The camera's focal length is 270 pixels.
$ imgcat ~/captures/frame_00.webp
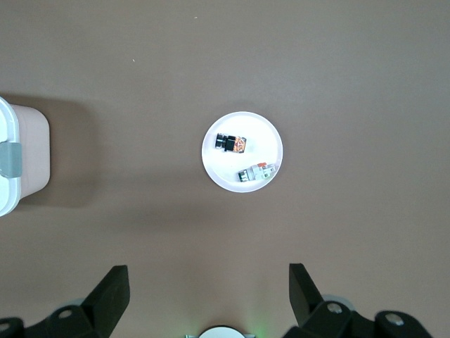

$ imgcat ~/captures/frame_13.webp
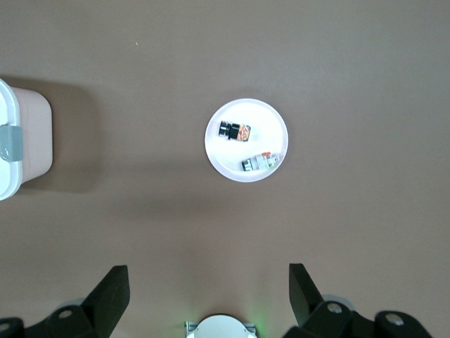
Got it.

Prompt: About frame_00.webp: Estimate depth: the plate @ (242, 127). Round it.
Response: That's 25 inches.

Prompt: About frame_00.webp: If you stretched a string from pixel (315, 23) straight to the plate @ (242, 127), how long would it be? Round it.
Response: Estimated: 11 inches.

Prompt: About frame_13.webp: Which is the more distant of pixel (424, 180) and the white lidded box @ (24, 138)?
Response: Pixel (424, 180) is deeper.

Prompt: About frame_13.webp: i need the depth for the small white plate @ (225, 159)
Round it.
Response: Around 25 inches.

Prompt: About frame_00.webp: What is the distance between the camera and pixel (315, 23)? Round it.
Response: I'd say 23 inches.

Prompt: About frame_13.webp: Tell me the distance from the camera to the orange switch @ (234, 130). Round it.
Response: About 24 inches from the camera.

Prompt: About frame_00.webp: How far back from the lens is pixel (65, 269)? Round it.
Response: Its depth is about 27 inches.

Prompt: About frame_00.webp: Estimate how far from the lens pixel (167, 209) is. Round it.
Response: Looks like 26 inches.

